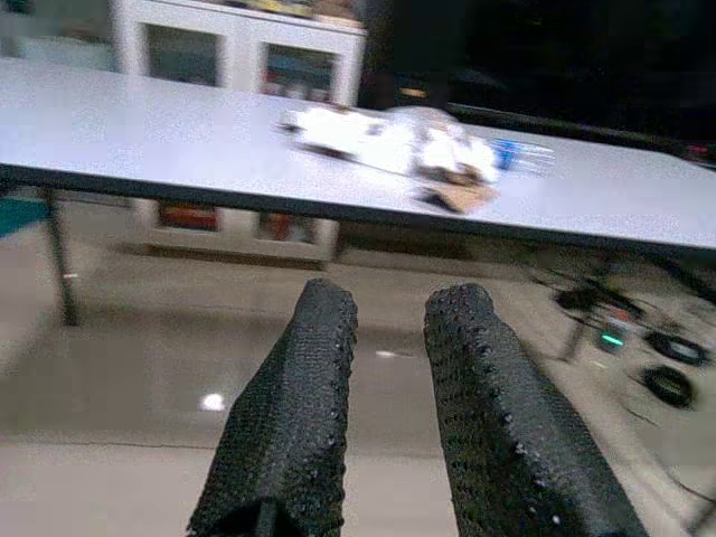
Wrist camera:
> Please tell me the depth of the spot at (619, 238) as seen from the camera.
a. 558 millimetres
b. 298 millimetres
a.
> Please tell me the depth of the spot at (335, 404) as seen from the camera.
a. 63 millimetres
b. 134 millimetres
a.
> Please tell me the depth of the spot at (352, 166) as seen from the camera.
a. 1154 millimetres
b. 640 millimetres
b.
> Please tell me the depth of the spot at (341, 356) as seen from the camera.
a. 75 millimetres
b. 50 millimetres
a.
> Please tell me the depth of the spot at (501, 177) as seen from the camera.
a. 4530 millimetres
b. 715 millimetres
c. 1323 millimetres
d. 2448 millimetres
b.
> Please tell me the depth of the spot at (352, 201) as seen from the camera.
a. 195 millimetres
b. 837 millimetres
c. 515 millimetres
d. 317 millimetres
c.
